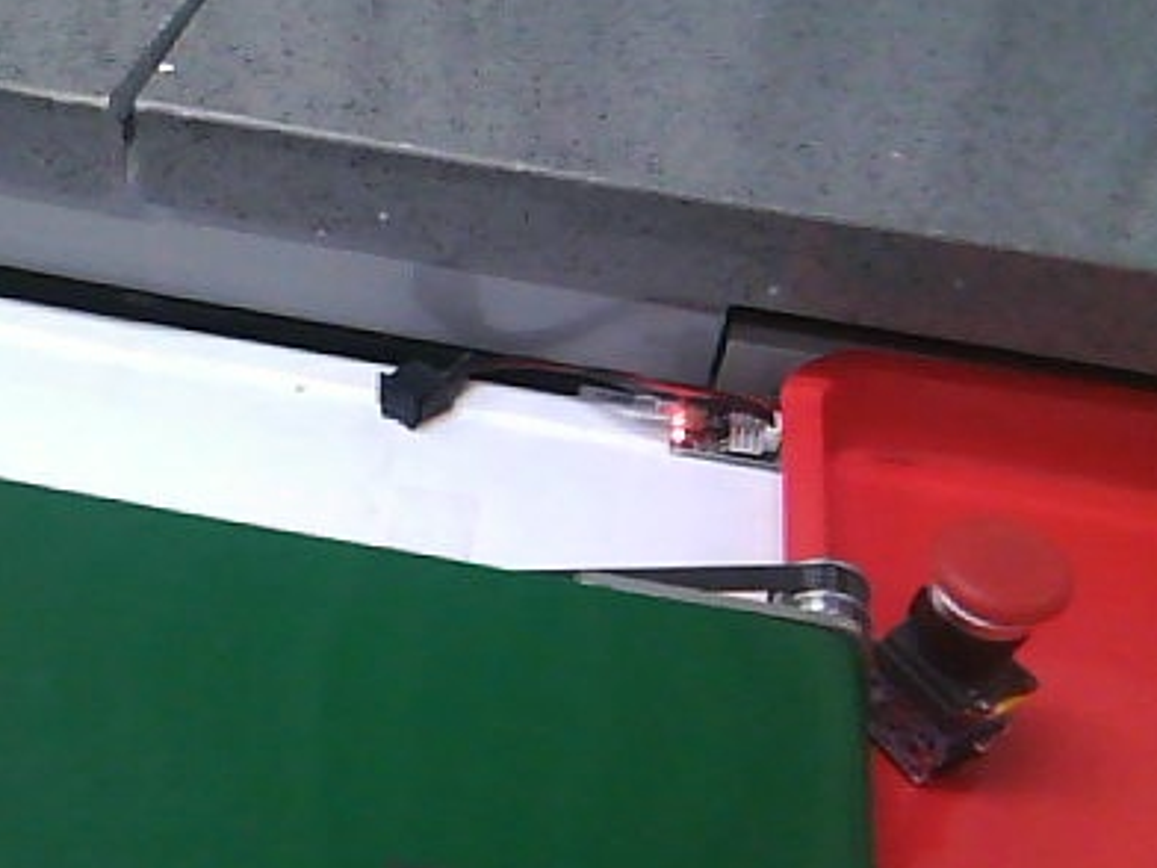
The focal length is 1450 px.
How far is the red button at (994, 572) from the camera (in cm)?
37.6
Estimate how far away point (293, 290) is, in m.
0.56
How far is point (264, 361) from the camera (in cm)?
56.3
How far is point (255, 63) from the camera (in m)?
0.53
